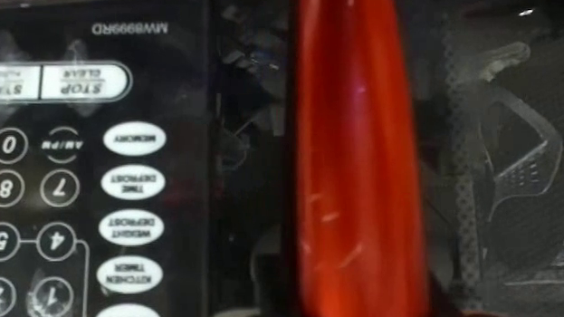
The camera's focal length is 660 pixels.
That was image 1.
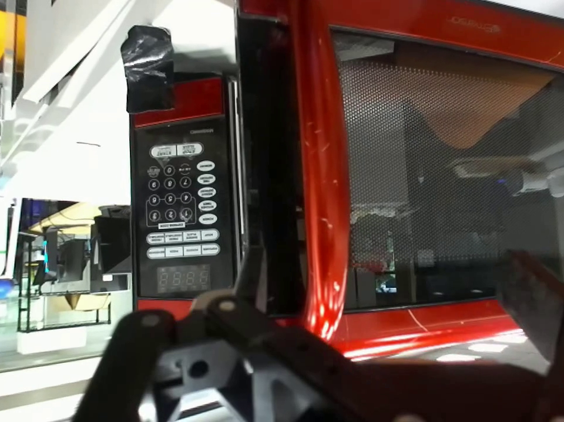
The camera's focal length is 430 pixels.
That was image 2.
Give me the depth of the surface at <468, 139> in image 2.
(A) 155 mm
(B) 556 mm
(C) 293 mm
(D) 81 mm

C

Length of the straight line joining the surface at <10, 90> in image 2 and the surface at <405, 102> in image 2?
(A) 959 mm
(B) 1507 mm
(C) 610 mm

A

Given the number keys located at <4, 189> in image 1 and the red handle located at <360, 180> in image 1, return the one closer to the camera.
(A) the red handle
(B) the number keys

A

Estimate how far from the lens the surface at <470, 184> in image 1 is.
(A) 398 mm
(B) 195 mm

B

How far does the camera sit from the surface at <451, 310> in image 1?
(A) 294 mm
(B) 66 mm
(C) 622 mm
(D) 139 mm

D

